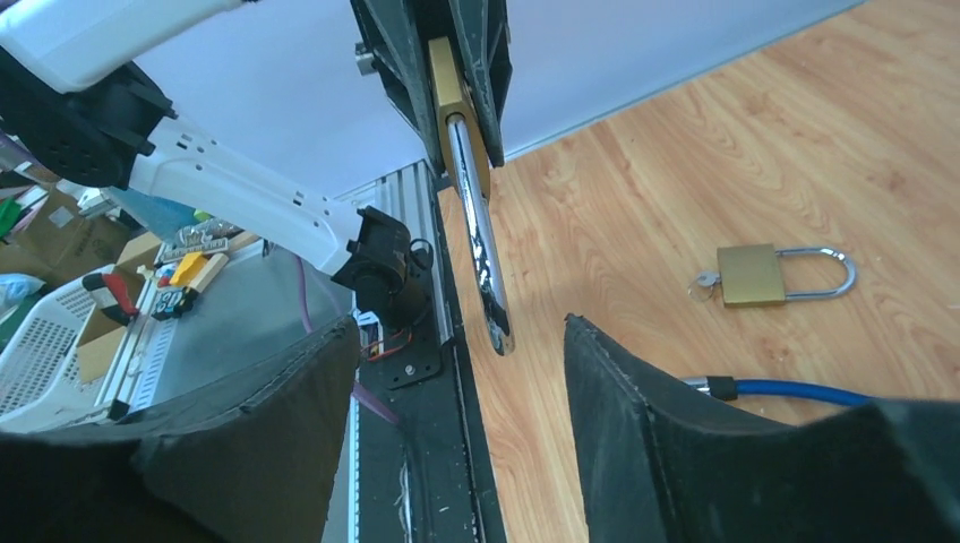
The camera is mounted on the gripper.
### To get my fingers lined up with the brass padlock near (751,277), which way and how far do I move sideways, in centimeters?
26.5 to the right

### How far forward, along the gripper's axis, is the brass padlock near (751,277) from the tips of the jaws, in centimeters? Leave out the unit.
20.3

